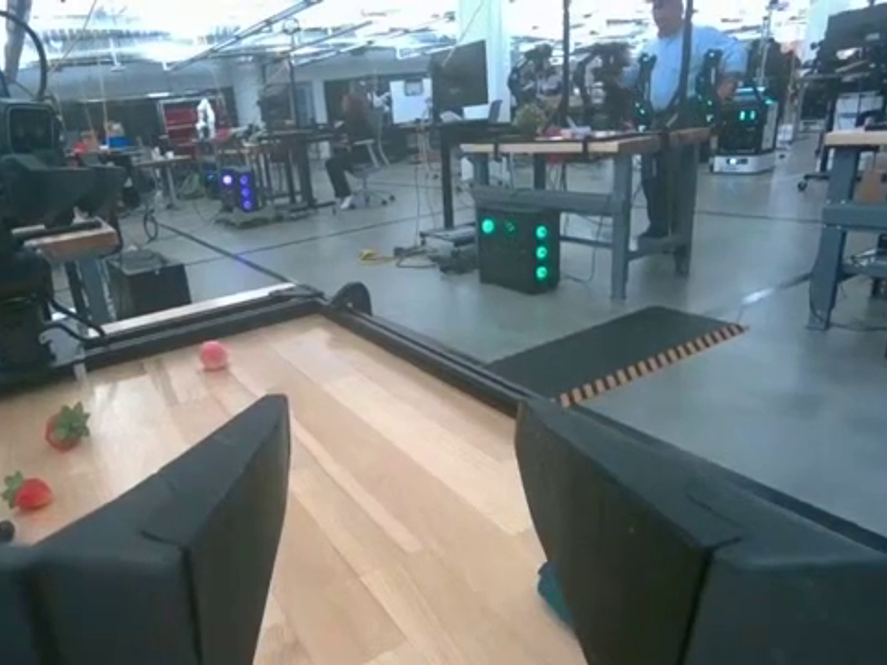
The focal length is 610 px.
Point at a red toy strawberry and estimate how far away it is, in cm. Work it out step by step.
Position in the image: (69, 422)
Opposite edges: (48, 442), (86, 413)
Apparent span = sqrt((86 - 48)^2 + (442 - 413)^2) = 48 px
Actual span: about 4.0 cm
Distance = focal length * actual span / apparent span = 610 * 4.0 / 48 = 50.8 cm
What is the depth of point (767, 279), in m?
3.354
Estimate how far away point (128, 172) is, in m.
0.571
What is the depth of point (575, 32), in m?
3.500
